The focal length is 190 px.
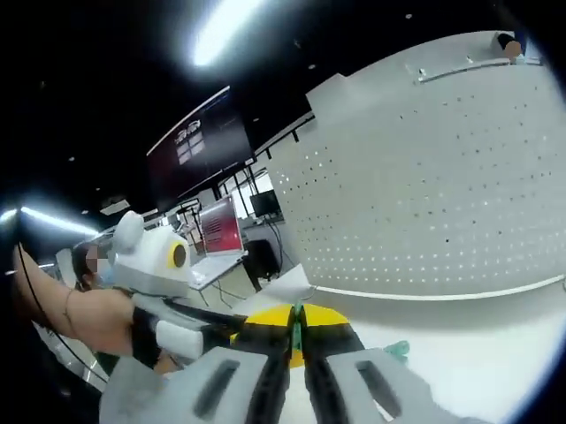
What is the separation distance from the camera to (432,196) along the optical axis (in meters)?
0.230

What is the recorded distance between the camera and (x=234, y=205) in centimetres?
72.5

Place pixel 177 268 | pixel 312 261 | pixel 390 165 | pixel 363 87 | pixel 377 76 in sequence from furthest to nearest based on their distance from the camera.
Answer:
pixel 363 87 > pixel 377 76 > pixel 312 261 > pixel 390 165 > pixel 177 268

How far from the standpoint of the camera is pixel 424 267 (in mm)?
270

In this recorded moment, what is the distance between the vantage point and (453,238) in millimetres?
220

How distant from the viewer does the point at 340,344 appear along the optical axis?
60mm

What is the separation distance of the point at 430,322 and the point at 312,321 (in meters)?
0.295

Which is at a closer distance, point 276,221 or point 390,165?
point 390,165

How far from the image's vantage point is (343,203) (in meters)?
0.354

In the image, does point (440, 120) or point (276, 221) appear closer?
point (440, 120)

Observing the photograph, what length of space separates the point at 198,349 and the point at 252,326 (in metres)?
0.058

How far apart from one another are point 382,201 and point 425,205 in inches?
3.07

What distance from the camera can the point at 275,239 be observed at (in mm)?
2583

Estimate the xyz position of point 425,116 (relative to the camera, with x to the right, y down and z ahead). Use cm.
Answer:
(19.2, -14.8, 19.4)

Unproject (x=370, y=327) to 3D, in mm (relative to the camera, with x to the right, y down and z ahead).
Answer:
(141, 207, 287)

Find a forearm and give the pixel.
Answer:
[84,318]

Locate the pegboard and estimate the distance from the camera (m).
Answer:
(442, 194), 0.218 m

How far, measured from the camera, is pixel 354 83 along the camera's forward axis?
2.196m

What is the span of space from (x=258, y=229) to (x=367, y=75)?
288.8cm
